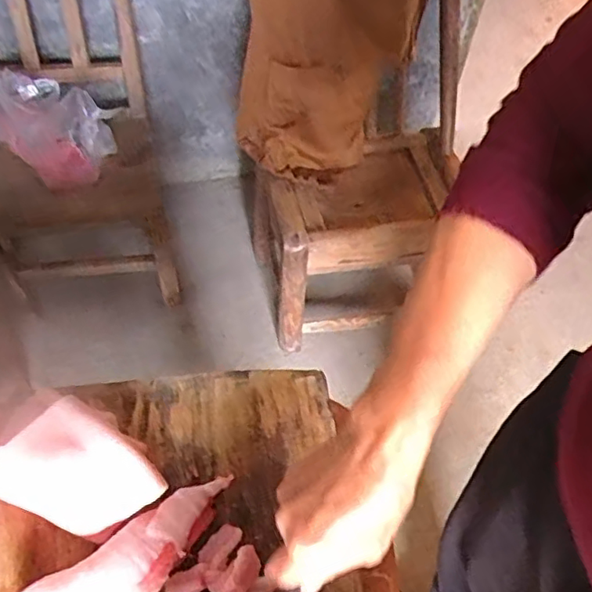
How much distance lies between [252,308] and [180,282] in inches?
7.25

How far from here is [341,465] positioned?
34.1 cm

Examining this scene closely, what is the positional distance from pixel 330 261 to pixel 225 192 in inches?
22.16

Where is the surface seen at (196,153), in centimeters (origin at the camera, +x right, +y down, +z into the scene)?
(-23.8, -33.5, 150.9)

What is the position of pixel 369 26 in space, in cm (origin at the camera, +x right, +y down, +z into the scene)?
(12.6, -45.8, 110.8)

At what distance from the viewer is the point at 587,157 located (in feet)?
1.112

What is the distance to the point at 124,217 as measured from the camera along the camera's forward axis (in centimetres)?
113.0

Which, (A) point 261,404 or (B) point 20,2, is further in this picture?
(B) point 20,2

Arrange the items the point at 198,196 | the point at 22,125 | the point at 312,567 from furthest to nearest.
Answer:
the point at 198,196, the point at 22,125, the point at 312,567

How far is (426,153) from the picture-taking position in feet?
4.158

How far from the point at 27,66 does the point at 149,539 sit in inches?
43.51

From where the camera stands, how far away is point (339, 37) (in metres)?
1.081

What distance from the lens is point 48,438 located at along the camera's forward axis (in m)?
0.446

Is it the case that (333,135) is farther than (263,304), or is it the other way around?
(263,304)

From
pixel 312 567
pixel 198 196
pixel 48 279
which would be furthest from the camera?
pixel 198 196

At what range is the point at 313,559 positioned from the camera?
330 millimetres

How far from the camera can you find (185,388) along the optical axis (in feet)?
1.718

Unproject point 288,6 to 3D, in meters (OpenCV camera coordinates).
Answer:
(-0.012, -0.444, 1.004)

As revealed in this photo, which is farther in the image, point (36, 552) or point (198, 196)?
point (198, 196)

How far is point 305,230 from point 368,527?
0.797 metres

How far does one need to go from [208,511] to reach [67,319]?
2.951 feet

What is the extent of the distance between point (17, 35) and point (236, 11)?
1.357ft

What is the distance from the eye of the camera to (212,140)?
4.901 feet
